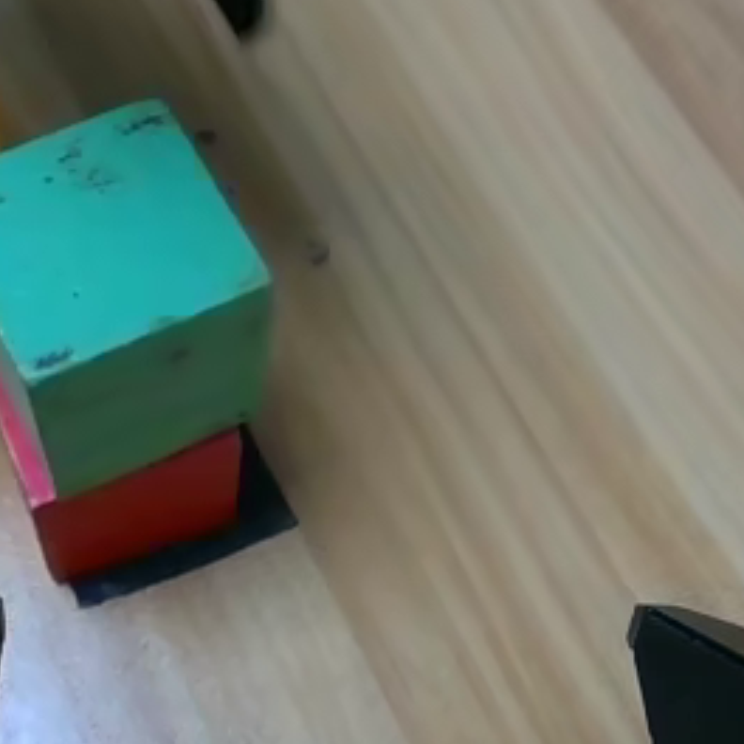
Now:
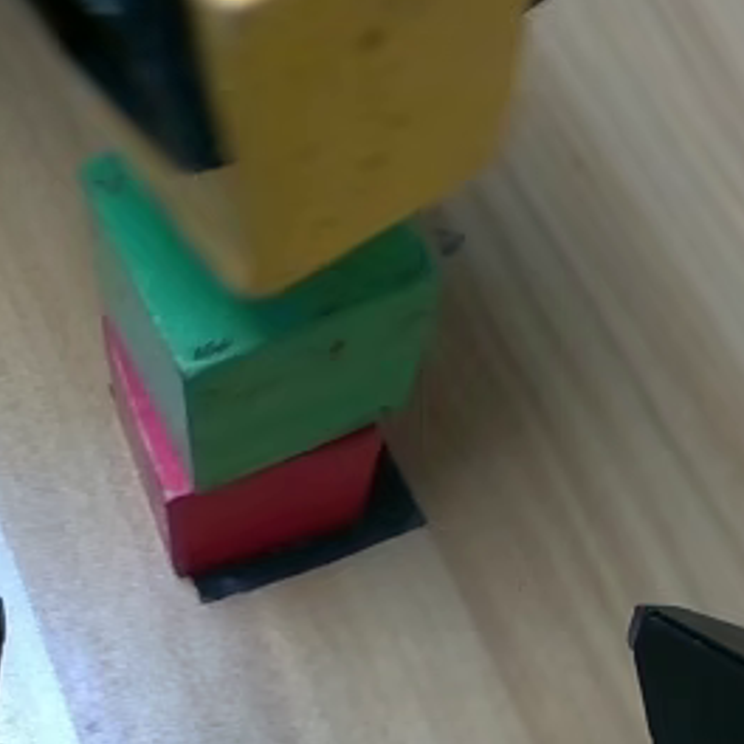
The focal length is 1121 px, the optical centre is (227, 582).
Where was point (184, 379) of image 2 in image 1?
[28, 388]
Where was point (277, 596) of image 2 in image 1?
[154, 598]
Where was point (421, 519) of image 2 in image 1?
[293, 521]
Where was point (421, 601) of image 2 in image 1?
[294, 600]
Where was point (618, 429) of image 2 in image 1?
[482, 430]
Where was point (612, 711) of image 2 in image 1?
[478, 700]
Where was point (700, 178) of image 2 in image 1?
[557, 189]
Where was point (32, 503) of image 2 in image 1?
out of view
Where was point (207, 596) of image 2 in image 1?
[84, 601]
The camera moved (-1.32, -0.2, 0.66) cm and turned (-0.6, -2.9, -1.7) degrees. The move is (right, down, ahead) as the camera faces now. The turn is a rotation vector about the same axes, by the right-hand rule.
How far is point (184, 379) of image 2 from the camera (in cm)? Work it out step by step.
Same point in image 1: (28, 388)
Lens distortion: small
With the camera's turn undone = (28, 388) rotated by (0.6, 2.9, 1.7) degrees = (92, 372)
Parallax in x = 92 - 184 = -92 px
Pixels from centre = 92 - 227 = -135 px
Depth = (focal length * move right - pixels from centre * move ahead) / parallax = (1121 * (-1.32) - (-135) * 0.66) / (-92) = (-1479.72 - (-89.1)) / (-92) = -1390.62 / (-92) = 15.1 cm
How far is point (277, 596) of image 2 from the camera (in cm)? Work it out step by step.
Same point in image 1: (154, 598)
Lens distortion: small
With the camera's turn undone = (154, 598) rotated by (0.6, 2.9, 1.7) degrees = (211, 585)
Parallax in x = 211 - 277 = -66 px
Pixels from centre = 211 - 227 = -16 px
Depth = (focal length * move right - pixels from centre * move ahead) / parallax = (1121 * (-1.32) - (-16) * 0.66) / (-66) = (-1479.72 - (-10.56)) / (-66) = -1469.16 / (-66) = 22.3 cm
